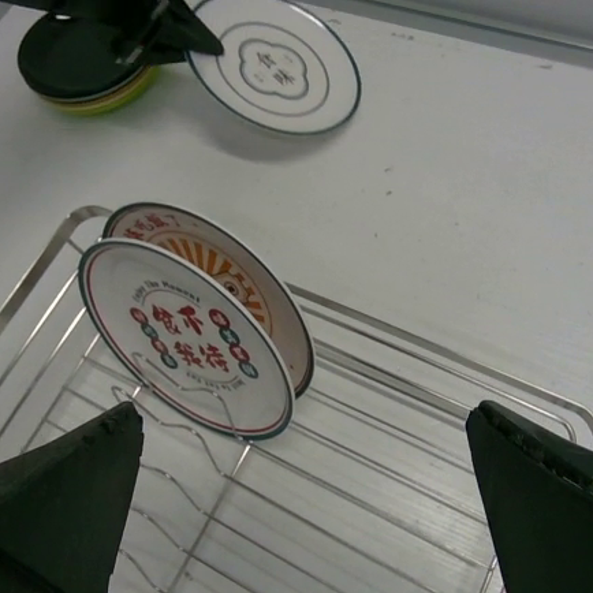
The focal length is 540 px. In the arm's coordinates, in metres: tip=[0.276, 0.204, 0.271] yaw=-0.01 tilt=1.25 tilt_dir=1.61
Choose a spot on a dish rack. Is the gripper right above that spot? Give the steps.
Dish rack: pixel (335, 536)
Where the gripper would land: (361, 505)
Error right in the picture ~ -0.021 m
Error up in the picture ~ -0.021 m
Picture right, in the arm's axes = (cos(yaw), sin(yaw)) = (cos(-0.01), sin(-0.01)) = (1.000, -0.010)
Picture up, in the arm's axes = (-sin(yaw), cos(yaw)) = (0.010, 1.000)
Move = error right * picture right + error up * picture up = -0.021 * (1.000, -0.010) + (-0.021) * (0.010, 1.000) = (-0.021, -0.021) m
Target = tip + move = (0.276, 0.204) + (-0.021, -0.021) = (0.255, 0.183) m
Length of the move = sqrt((-0.021)**2 + (-0.021)**2) = 0.030 m
Lined up (within 0.02 m)? 0.030 >= 0.02, so no
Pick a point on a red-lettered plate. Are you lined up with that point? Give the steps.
Red-lettered plate: pixel (161, 314)
Where the gripper would land: (361, 505)
Error right in the picture ~ -0.127 m
Error up in the picture ~ 0.121 m
Picture right, in the arm's axes = (cos(yaw), sin(yaw)) = (cos(-0.01), sin(-0.01)) = (1.000, -0.010)
Picture up, in the arm's axes = (-sin(yaw), cos(yaw)) = (0.010, 1.000)
Move = error right * picture right + error up * picture up = -0.127 * (1.000, -0.010) + 0.121 * (0.010, 1.000) = (-0.126, 0.122) m
Target = tip + move = (0.276, 0.204) + (-0.126, 0.122) = (0.150, 0.326) m
Length of the move = sqrt((-0.126)**2 + 0.122**2) = 0.175 m
Lined up (within 0.02 m)? 0.175 >= 0.02, so no
